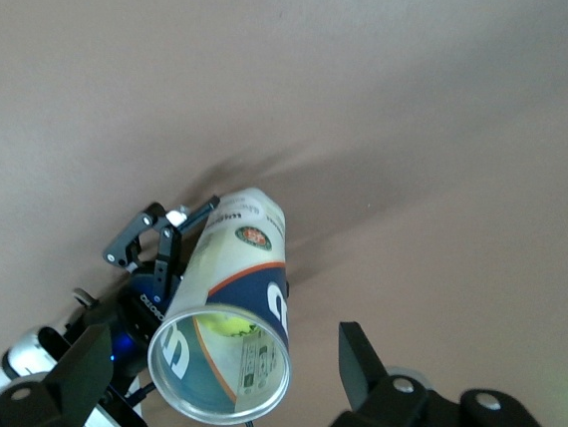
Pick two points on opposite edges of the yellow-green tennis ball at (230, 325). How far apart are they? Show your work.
Physical span ≈ 4.1 cm
Edges: (198, 320), (256, 330)
Span in pixels = √((256 - 198)² + (330 - 320)²) = 59 px
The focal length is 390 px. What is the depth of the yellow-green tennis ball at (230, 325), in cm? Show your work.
Distance = focal length · physical span / span in pixels = 390 · 4.1 / 59 = 27.1 cm
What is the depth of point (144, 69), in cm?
35.8
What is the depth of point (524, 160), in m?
0.376
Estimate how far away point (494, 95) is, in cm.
35.8
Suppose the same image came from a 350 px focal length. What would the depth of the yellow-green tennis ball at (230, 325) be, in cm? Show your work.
Distance = focal length · physical span / span in pixels = 350 · 4.1 / 59 = 24.3 cm
